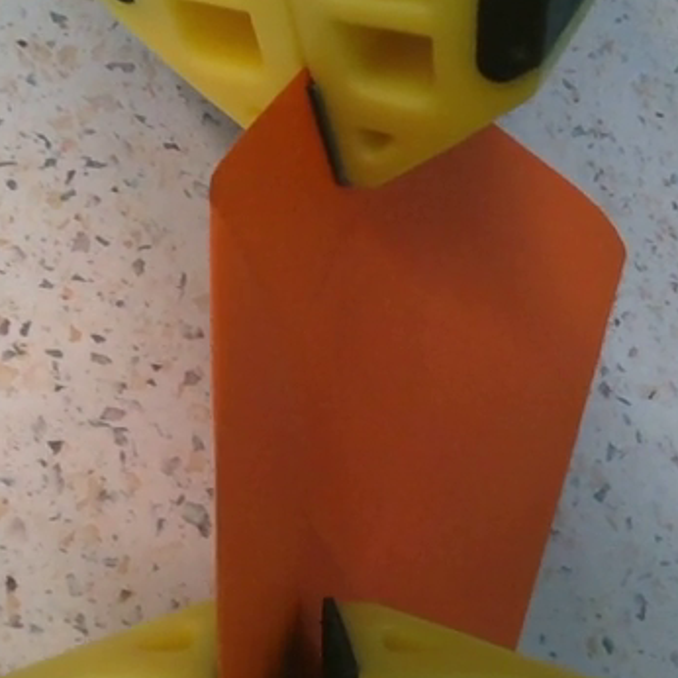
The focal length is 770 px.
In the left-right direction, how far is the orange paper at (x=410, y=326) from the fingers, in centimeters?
Close to 2.2 cm right.
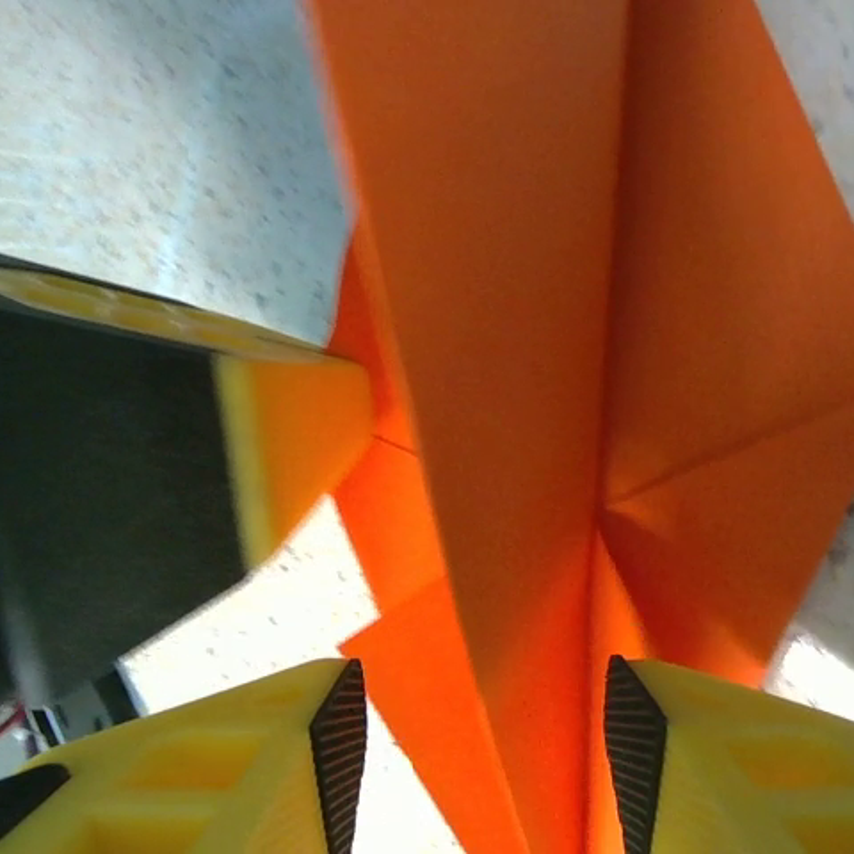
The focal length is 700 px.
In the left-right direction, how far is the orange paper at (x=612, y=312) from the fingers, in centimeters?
Close to 2.1 cm right.
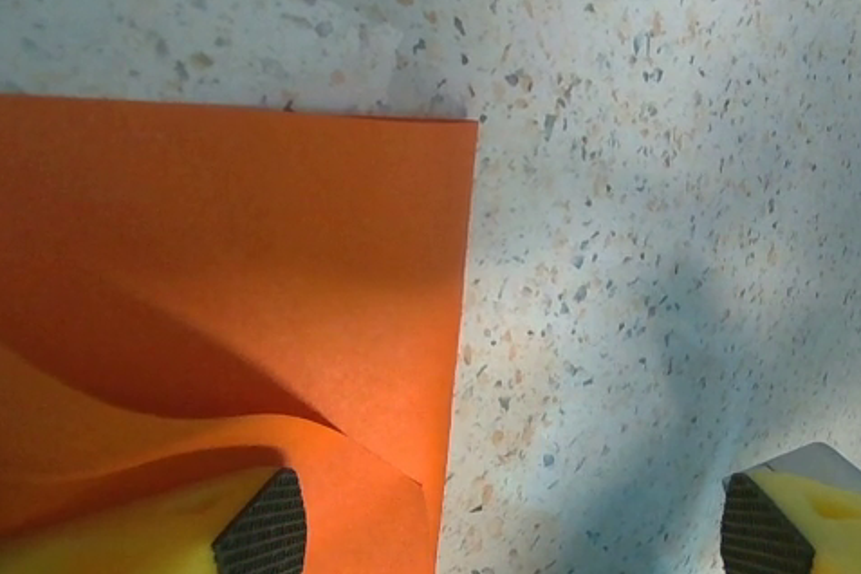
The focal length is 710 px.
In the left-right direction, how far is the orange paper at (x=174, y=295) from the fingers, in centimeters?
Close to 3.7 cm left.
